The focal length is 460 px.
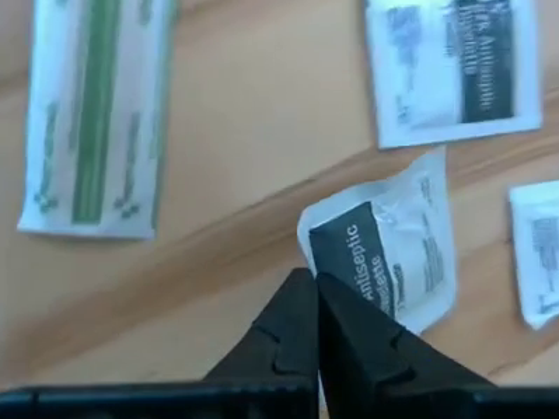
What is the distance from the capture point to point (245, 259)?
0.128 meters

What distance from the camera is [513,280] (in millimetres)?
146

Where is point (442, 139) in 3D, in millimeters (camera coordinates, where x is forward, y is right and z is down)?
(137, 49, -21)

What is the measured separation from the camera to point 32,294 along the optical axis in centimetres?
11.7

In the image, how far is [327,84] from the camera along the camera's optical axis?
0.425 feet

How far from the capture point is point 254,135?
0.414 ft

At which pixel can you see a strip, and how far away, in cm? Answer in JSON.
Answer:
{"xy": [95, 88], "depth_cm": 11.7}

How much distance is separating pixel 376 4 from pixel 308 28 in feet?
0.071

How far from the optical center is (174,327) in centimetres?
12.5

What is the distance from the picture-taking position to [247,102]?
0.125 meters

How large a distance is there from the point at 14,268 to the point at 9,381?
30 mm

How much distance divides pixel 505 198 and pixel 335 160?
5.8 centimetres

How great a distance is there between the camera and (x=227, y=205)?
12.6cm

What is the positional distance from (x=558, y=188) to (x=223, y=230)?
4.29 inches

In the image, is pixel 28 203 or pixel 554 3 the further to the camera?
pixel 554 3

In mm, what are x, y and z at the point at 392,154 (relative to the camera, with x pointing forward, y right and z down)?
(135, 34, -16)
